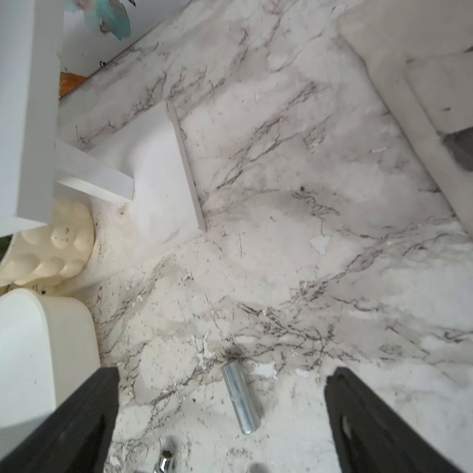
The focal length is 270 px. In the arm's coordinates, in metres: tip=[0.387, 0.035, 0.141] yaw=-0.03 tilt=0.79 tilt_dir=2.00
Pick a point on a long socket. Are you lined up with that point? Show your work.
Long socket: at (241, 397)
Where the gripper would land if it went straight down: (283, 339)
Offset right in the image: about -0.035 m
Offset up in the image: about -0.042 m
Image right, in the arm's axes = (cos(yaw), sin(yaw)) = (cos(-0.03), sin(-0.03)) = (1.000, -0.030)
Image up, in the arm's axes = (-sin(yaw), cos(yaw)) = (0.030, 1.000)
Move = offset right * image right + offset up * image up = -0.035 * (1.000, -0.030) + (-0.042) * (0.030, 1.000) = (-0.036, -0.041) m
Goal = tip + move = (0.387, 0.035) + (-0.036, -0.041) = (0.351, -0.006) m
Length of the move = sqrt((-0.036)^2 + (-0.041)^2) = 0.055 m
Lined up (within 0.02 m)? 0.055 >= 0.02, so no
